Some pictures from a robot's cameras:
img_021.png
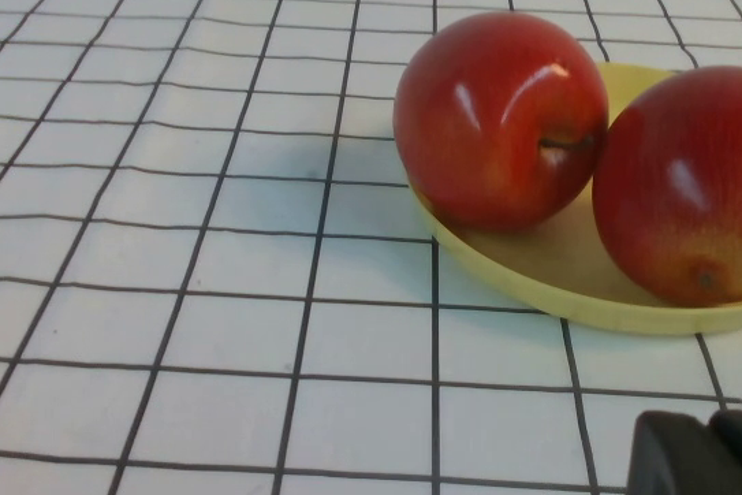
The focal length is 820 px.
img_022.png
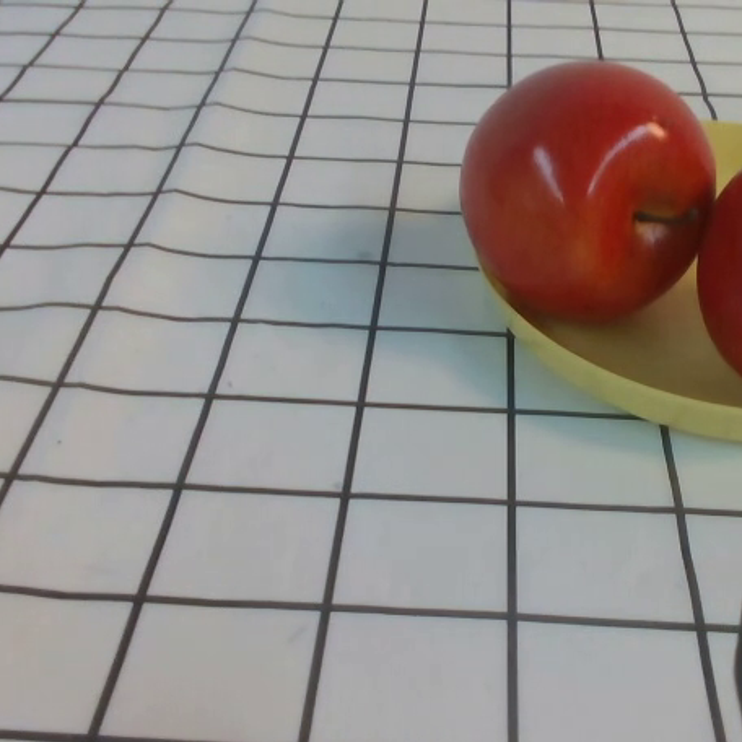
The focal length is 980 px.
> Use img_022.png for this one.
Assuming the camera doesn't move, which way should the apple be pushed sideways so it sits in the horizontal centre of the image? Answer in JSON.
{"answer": "left"}
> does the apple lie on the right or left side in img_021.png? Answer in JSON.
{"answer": "right"}
